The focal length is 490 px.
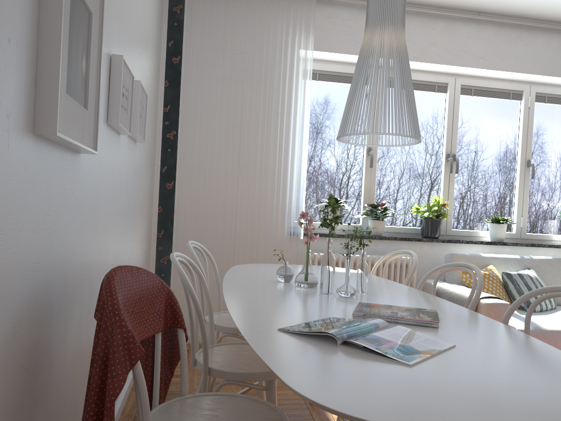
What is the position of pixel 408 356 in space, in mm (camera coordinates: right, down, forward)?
(309, 329, 1167)

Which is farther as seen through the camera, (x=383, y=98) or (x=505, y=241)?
(x=505, y=241)

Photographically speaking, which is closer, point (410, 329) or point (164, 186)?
point (410, 329)

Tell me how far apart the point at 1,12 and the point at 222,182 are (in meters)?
2.96

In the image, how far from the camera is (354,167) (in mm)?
4382

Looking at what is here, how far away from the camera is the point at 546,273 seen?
4.00m

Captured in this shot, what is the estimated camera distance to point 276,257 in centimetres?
397

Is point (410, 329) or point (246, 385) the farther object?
point (246, 385)

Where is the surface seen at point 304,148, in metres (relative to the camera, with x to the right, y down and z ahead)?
(0.20, -0.57, 3.96)

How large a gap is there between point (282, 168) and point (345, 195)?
741mm

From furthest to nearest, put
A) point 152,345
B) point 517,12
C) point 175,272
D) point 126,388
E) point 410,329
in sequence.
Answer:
point 517,12, point 175,272, point 126,388, point 152,345, point 410,329

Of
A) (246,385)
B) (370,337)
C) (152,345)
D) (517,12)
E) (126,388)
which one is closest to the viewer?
(370,337)

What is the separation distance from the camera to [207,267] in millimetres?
2718

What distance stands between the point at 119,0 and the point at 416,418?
1939mm

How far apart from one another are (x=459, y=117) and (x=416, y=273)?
5.22 ft

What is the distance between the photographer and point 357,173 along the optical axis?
4387 millimetres

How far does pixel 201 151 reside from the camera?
3.86m

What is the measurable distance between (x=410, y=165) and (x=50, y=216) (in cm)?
370

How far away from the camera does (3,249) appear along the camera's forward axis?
973 millimetres

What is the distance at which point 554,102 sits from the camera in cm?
465

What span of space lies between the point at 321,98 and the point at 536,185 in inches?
88.2

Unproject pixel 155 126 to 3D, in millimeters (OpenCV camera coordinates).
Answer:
(-931, -689, 3614)

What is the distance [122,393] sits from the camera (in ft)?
8.70
